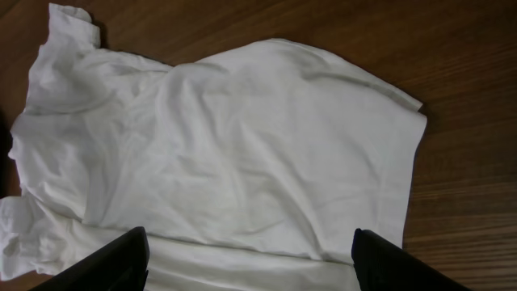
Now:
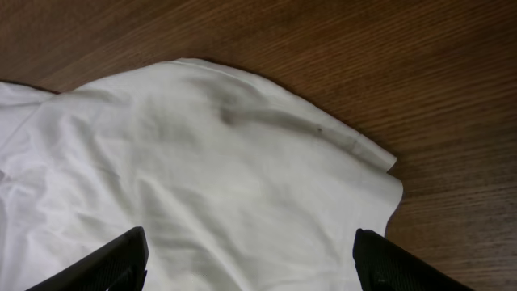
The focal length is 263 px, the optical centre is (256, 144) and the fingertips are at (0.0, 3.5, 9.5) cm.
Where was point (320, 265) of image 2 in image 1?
[364, 185]
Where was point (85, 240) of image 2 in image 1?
[179, 175]
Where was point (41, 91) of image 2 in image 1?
[165, 64]
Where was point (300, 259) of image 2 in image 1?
[350, 181]
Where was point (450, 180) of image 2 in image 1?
[462, 120]
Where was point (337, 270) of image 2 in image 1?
[377, 188]
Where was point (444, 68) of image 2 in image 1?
[456, 43]
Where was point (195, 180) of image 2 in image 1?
[274, 124]
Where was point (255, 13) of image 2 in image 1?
[325, 11]
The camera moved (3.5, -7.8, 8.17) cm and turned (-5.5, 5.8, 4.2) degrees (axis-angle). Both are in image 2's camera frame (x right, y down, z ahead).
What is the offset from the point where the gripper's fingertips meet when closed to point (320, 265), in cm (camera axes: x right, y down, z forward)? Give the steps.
In image 1: (364, 185)
Lens distortion: small
Without the rotation = (364, 185) rotated by (5.5, -5.8, -4.2) degrees = (335, 152)
Disparity in y = 152 - 265 = -113 px
Pixels from centre = 152 - 144 = 8 px
Depth = (focal length · move down - pixels from centre · move ahead) / disparity = (263 · (-7.8) - 8 · 8.17) / (-113) = (-2051.4 - 65.36) / (-113) = -2116.76 / (-113) = 18.7 cm
Right of the camera = (x - centre x) · depth / focal length = (320 - 256) · 18.7 / 263 = 4.6 cm
Down from the camera = (y - centre y) · depth / focal length = (265 - 144) · 18.7 / 263 = 8.6 cm
Offset = (right, down, depth) - fingertips = (4.6, 8.6, 18.7) - (0.0, 3.5, 9.5) = (4.6, 5.1, 9.2) cm
Would the fingertips close on that exact spot? no
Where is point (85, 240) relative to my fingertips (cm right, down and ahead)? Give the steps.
In image 1: (179, 175)
Lens distortion: small
Without the rotation = (179, 175) rotated by (5.5, -5.8, -4.2) degrees = (152, 157)
Disparity in y = 157 - 240 = -83 px
Pixels from centre = 157 - 144 = 13 px
Depth = (focal length · move down - pixels from centre · move ahead) / disparity = (263 · (-7.8) - 13 · 8.17) / (-83) = (-2051.4 - 106.21) / (-83) = -2157.61 / (-83) = 26.0 cm
Right of the camera ≈ -17.1 cm
Down from the camera ≈ 9.6 cm
Offset = (right, down, depth) - fingertips = (-17.1, 9.6, 26.0) - (0.0, 3.5, 9.5) = (-17.1, 6.1, 16.5) cm
Would the fingertips close on that exact spot? no
